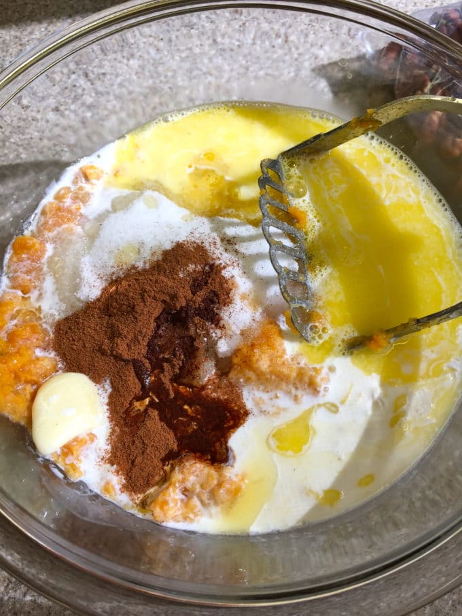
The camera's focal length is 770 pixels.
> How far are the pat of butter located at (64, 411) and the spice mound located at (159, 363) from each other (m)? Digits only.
0.038
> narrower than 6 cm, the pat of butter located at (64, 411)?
yep
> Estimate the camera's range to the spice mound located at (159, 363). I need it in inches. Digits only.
11.3
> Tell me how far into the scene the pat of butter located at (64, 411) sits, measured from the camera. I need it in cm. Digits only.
27.7
